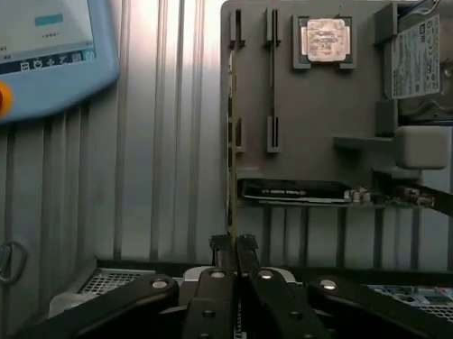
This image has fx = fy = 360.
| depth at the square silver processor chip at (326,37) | 35.7 cm |
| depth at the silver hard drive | 27.3 cm |
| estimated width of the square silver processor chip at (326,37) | 4.8 cm |
